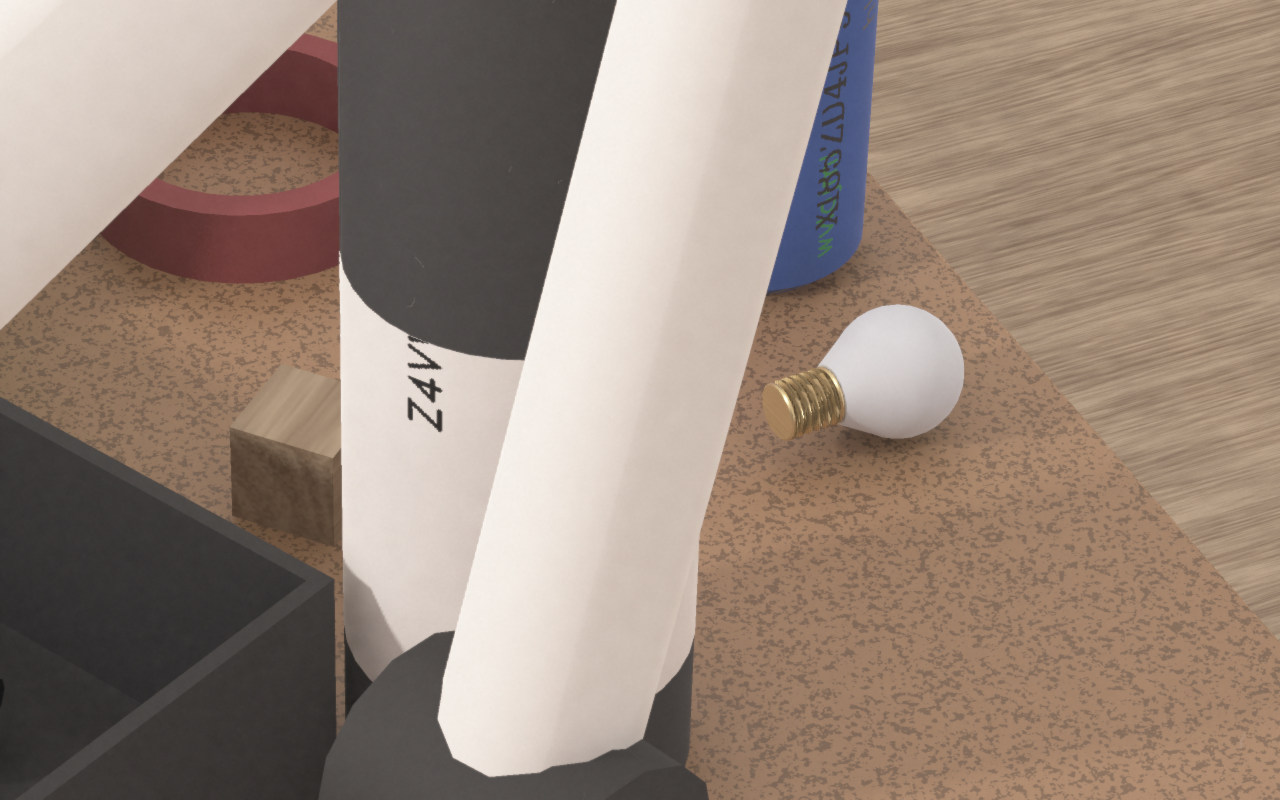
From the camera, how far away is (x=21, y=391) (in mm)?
1377

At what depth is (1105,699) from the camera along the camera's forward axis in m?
1.29

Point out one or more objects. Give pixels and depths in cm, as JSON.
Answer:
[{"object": "bulb", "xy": [874, 379], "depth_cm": 134.8}]

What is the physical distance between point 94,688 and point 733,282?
31.7cm

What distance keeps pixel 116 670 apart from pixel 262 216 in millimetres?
182

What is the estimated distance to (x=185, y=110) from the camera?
2.740 feet

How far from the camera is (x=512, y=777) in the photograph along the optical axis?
1.06 m

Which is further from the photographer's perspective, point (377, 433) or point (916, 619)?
point (916, 619)

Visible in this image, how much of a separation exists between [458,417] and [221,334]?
0.848 feet

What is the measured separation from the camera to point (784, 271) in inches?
55.54

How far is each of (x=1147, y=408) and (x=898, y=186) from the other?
22.9cm

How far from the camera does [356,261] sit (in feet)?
3.78

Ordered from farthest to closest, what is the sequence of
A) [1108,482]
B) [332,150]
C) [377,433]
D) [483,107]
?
[332,150]
[1108,482]
[377,433]
[483,107]

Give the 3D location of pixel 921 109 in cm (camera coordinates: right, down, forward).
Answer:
(15.8, -16.3, 280.0)

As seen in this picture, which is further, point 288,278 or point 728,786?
point 288,278

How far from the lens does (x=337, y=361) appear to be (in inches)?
54.81

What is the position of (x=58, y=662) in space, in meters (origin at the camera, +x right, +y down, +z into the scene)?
(-0.150, 0.068, 1.284)

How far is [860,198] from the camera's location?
1.42 meters
